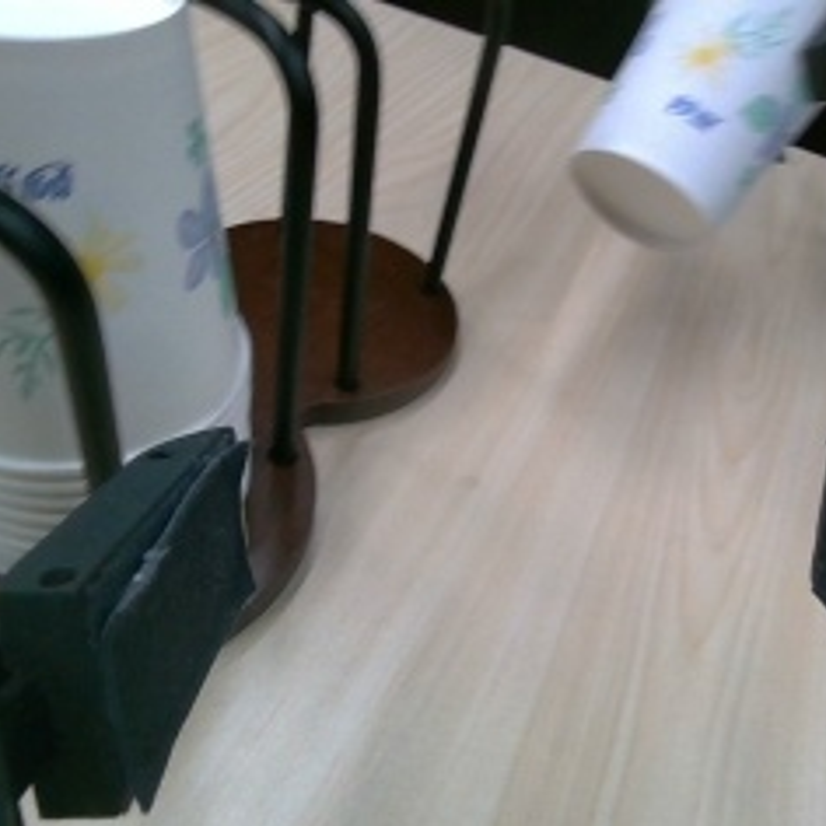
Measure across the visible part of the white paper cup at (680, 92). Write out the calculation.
True size: about 5.6 cm
Edge pixels: (624, 62), (781, 147)
Apparent size = sqrt((781 - 624)^2 + (147 - 62)^2) = 179 px
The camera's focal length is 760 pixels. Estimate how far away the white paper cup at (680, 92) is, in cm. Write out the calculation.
Distance from the camera = focal length * true size / apparent size = 760 * 5.6 / 179 = 23.8 cm
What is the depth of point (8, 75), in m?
0.11
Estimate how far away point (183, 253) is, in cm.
14.1
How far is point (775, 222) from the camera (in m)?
0.42
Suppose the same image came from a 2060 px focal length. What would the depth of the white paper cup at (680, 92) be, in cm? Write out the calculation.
Distance from the camera = focal length * true size / apparent size = 2060 * 5.6 / 179 = 64.4 cm
